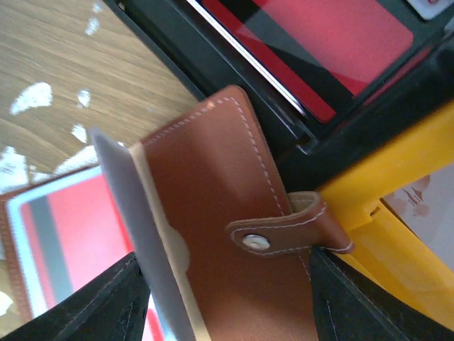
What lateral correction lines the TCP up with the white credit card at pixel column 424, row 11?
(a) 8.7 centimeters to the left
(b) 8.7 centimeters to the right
b

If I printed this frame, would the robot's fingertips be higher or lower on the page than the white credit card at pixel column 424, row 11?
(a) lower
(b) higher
a

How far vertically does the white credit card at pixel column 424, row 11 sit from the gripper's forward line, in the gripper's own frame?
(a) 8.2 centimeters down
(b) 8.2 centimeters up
b

